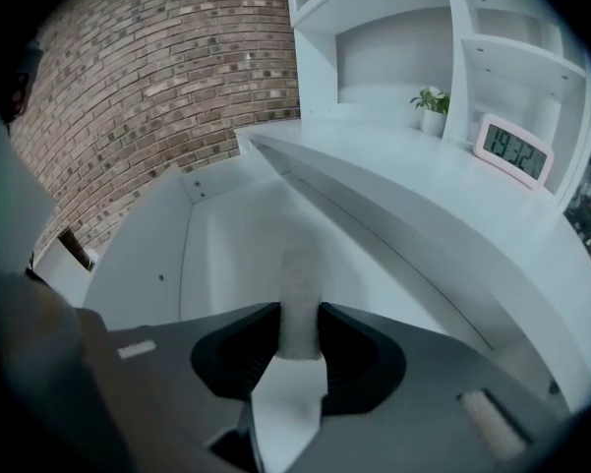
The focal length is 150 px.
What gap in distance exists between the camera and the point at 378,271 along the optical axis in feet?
0.552

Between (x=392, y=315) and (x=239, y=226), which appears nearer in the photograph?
(x=392, y=315)

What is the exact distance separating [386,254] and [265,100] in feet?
3.198

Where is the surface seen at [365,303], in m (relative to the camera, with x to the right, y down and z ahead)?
(0.075, 0.073, 0.144)

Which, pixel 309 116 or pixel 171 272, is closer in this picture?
pixel 171 272

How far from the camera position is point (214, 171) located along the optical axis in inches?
13.08

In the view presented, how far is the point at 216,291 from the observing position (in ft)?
0.565

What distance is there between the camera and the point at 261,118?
718mm

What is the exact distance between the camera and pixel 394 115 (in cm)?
46.7

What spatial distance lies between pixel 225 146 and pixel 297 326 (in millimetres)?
956

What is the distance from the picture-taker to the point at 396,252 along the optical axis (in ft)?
0.595

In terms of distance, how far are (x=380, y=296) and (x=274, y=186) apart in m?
0.328

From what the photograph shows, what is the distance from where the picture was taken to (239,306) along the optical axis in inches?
6.16

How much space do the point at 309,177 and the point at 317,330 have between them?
1.030 feet

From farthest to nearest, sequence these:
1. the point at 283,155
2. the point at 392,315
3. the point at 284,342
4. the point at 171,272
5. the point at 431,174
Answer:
1. the point at 283,155
2. the point at 171,272
3. the point at 392,315
4. the point at 284,342
5. the point at 431,174

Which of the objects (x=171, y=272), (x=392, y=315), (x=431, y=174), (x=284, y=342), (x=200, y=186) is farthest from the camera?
(x=200, y=186)

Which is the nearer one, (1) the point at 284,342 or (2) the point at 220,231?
(1) the point at 284,342

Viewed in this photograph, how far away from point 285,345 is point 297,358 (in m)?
0.013

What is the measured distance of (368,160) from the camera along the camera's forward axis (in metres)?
0.079

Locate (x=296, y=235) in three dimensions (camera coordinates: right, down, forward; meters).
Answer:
(0.001, -0.002, 0.230)

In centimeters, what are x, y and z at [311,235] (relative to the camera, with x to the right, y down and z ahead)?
(2.4, -0.2, 22.7)

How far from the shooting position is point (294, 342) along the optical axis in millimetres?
91

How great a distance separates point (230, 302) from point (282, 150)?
185 millimetres
